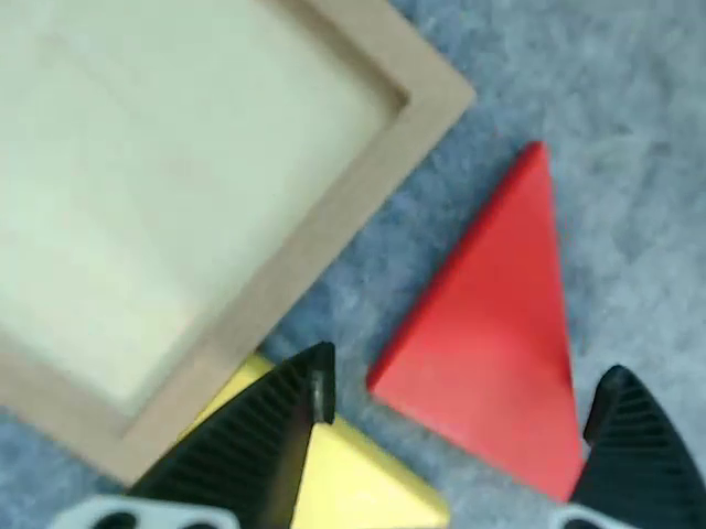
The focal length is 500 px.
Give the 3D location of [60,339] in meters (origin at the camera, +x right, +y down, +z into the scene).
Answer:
(-0.072, 0.018, 0.118)

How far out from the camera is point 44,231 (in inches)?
4.39

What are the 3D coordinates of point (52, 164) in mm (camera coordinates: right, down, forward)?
(-67, -22, 108)

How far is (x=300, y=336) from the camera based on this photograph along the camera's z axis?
0.406 feet

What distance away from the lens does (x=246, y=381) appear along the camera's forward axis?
4.67 inches

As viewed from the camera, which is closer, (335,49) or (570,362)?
(335,49)

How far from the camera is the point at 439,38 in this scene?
0.354 feet

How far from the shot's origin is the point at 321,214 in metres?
0.11

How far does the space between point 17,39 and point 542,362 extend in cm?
13.5

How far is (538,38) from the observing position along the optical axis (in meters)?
0.11

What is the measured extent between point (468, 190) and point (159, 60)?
73 millimetres

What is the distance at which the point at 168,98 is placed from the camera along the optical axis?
0.11 metres

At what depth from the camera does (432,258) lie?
0.12 m

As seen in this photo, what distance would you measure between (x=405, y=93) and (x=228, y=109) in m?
0.04

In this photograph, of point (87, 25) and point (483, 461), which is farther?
point (483, 461)

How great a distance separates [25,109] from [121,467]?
84 millimetres

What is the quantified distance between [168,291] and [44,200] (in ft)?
0.11

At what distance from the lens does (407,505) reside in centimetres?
12.7

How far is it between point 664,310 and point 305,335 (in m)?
0.09

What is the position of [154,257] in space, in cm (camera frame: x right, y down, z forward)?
(-4.8, -0.2, 11.4)
